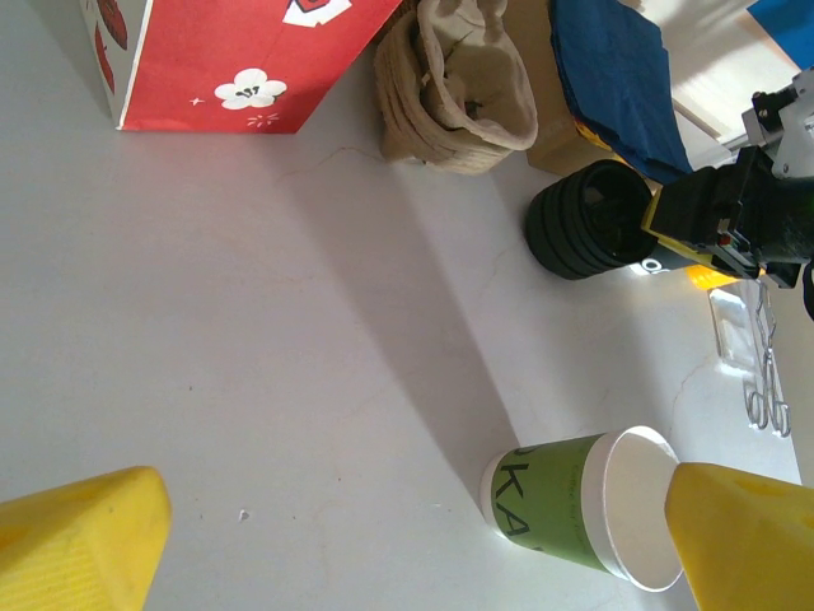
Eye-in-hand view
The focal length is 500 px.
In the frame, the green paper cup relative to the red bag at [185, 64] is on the right.
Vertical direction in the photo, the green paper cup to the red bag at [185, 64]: up.
